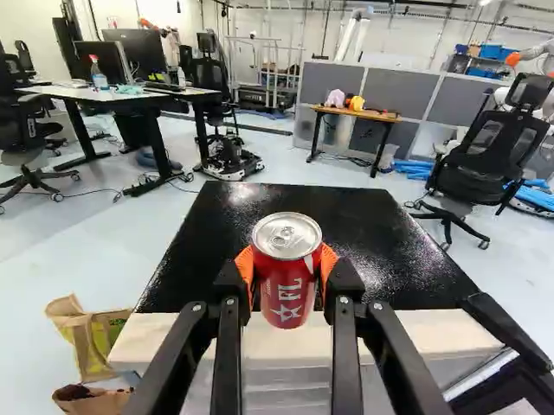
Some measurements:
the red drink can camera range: 0.18 m.
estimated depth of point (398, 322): 0.11 m.
